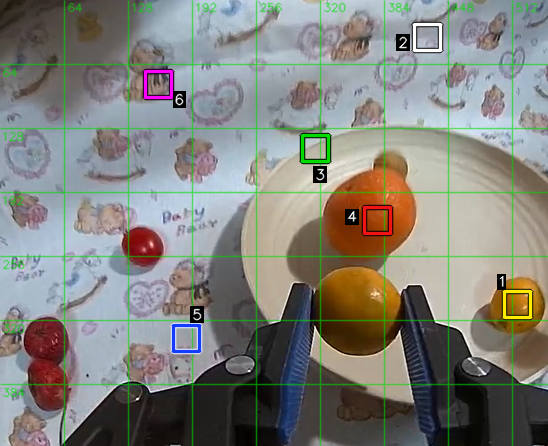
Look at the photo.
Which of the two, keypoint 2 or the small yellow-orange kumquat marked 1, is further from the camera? keypoint 2
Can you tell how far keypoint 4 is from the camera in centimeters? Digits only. 17.1
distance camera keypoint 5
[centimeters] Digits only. 18.4
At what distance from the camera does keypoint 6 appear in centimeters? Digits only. 20.2
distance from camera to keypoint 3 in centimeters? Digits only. 24.0
